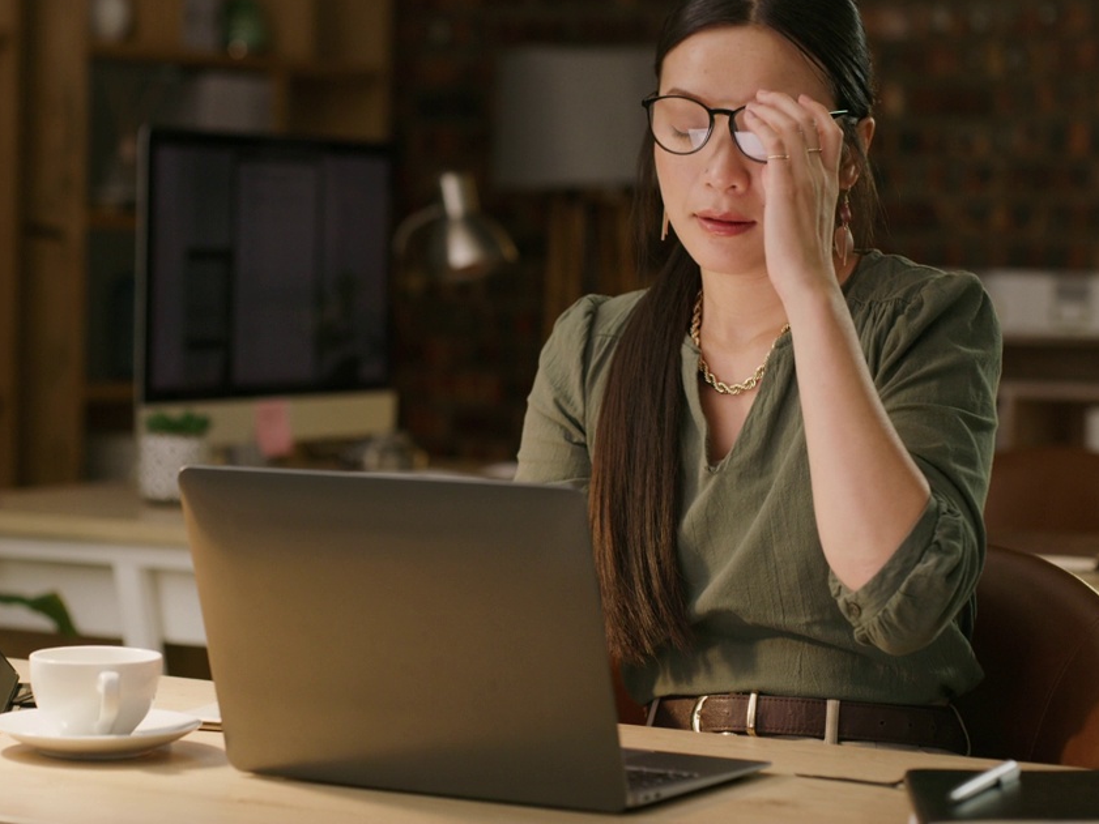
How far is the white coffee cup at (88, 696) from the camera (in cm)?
136.7
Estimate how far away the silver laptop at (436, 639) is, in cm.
121.8
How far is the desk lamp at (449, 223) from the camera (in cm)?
371.9
